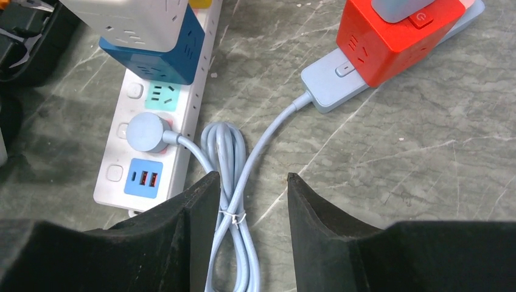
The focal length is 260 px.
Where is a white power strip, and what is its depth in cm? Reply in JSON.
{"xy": [110, 194], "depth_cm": 24.8}
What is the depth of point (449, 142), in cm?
24.3
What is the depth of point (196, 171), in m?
0.27
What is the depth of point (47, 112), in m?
0.31
